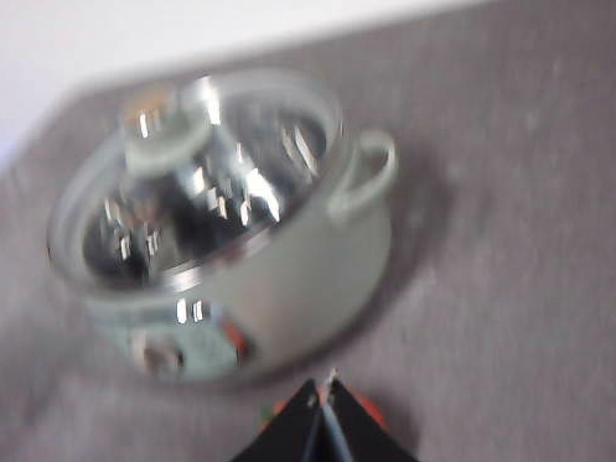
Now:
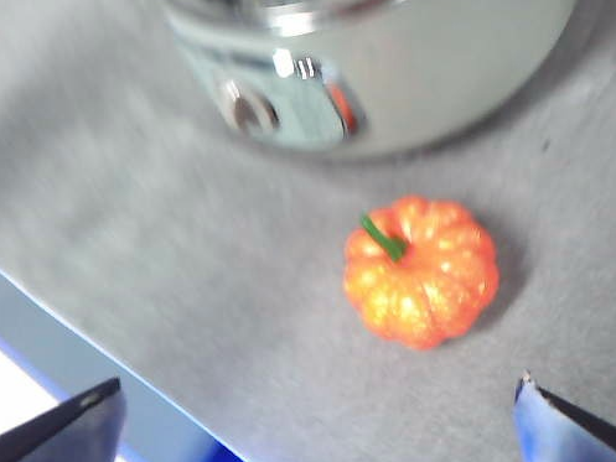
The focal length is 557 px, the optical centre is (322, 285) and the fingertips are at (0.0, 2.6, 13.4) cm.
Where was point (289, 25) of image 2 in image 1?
[183, 281]
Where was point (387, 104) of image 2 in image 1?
[267, 325]
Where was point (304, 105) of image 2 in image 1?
[202, 342]
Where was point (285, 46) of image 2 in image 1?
[182, 297]
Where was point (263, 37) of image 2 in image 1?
[164, 295]
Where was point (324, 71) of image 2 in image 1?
[213, 308]
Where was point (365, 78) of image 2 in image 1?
[247, 309]
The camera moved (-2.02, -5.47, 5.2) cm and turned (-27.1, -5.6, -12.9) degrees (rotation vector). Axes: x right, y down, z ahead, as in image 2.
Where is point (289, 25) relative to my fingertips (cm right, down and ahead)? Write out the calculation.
Same point in image 1: (183, 281)
Lens distortion: small
Corrected for the turn = (183, 281) rotated by (27.1, 5.6, 12.9) degrees = (262, -30)
Shift in y = -30 − 25 = -55 px
Pixels from centre = -30 − 285 = -315 px
Depth = (focal length × move down − pixels from centre × move ahead) ÷ shift = (557 × (-5.47) − (-315) × 5.2) ÷ (-55) = (-3046.79 − (-1638)) ÷ (-55) = -1408.79 ÷ (-55) = 25.6 cm
Right of the camera = (x − centre x) × depth ÷ focal length = (289 − 322) × 25.6 ÷ 557 = -1.5 cm
Down from the camera = (y − centre y) × depth ÷ focal length = (25 − 285) × 25.6 ÷ 557 = -11.9 cm
From the fingertips = (right, down, depth) − fingertips = (-1.5, -11.9, 25.6) − (0.0, 2.6, 13.4) = (-1.5, -14.5, 12.2) cm
Between the fingers? no
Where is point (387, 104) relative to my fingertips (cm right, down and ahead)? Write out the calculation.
Same point in image 1: (267, 325)
Lens distortion: small
Corrected for the turn = (267, 325) rotated by (27.1, 5.6, 12.9) degrees = (343, 43)
Shift in y = 43 − 104 = -61 px
Pixels from centre = 43 − 285 = -242 px
Depth = (focal length × move down − pixels from centre × move ahead) ÷ shift = (557 × (-5.47) − (-242) × 5.2) ÷ (-61) = (-3046.79 − (-1258.4)) ÷ (-61) = -1788.39 ÷ (-61) = 29.3 cm
Right of the camera = (x − centre x) × depth ÷ focal length = (387 − 322) × 29.3 ÷ 557 = 3.4 cm
Down from the camera = (y − centre y) × depth ÷ focal length = (104 − 285) × 29.3 ÷ 557 = -9.5 cm
From the fingertips = (right, down, depth) − fingertips = (3.4, -9.5, 29.3) − (0.0, 2.6, 13.4) = (3.4, -12.1, 15.9) cm
Between the fingers? no
